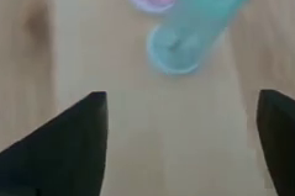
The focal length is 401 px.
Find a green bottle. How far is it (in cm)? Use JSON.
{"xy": [197, 17], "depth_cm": 14.7}
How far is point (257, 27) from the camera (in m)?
0.211
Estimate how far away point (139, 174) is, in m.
0.169
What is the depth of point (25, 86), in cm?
17.6
